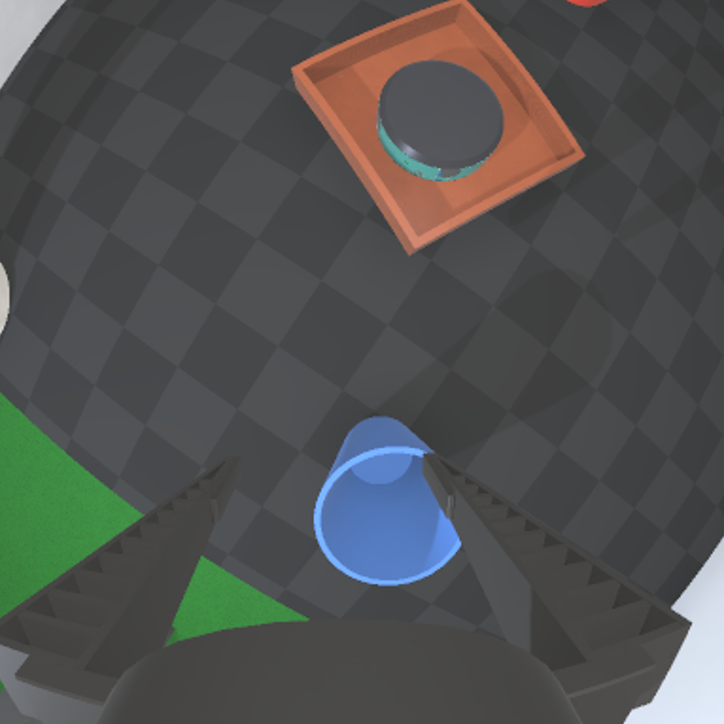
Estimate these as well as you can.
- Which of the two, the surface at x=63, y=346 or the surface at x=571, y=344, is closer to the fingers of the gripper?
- The surface at x=571, y=344.
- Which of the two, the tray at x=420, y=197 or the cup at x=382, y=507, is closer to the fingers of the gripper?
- The cup.
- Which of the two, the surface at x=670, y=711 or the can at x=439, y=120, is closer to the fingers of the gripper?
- The can at x=439, y=120.
